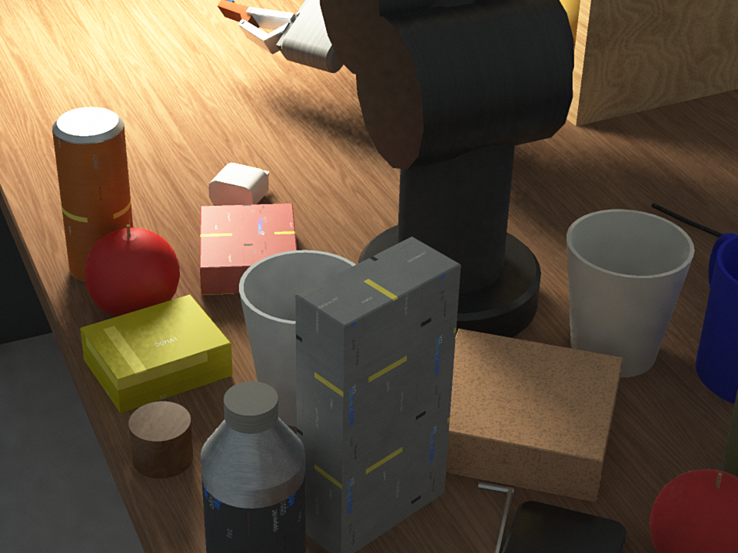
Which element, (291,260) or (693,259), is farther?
(693,259)

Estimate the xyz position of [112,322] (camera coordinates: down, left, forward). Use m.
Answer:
(0.034, 0.185, 0.991)

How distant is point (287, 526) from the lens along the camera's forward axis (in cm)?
78.4

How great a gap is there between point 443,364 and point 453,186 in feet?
0.610

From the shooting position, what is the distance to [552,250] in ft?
3.736

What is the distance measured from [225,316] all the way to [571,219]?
0.322 meters

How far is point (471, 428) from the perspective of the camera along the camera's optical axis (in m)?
0.893

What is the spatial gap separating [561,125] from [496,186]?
0.206ft

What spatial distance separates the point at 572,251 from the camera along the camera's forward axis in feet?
3.150

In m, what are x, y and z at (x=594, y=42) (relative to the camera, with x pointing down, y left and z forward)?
(-0.218, -0.210, 1.277)

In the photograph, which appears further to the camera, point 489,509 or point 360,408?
point 489,509

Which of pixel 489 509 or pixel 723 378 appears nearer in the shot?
pixel 489 509

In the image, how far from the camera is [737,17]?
1343 millimetres

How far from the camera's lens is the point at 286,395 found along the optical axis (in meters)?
0.928

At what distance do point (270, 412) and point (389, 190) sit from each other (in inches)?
19.35

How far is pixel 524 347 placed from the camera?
3.173ft

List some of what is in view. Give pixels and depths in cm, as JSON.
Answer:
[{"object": "mug", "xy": [721, 322], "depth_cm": 95.9}, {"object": "box", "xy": [375, 392], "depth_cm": 78.9}]

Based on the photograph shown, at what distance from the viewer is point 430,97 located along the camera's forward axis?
0.903 m
